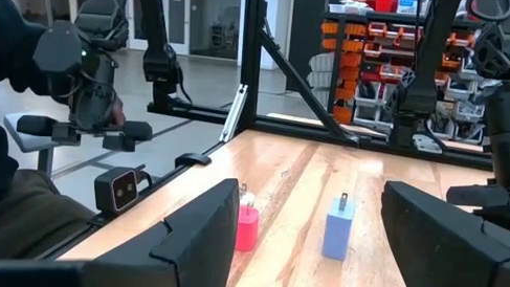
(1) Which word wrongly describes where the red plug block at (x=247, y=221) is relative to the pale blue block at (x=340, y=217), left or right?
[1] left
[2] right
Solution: [2]
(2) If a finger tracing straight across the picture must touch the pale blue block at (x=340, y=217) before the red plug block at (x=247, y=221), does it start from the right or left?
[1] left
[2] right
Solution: [2]
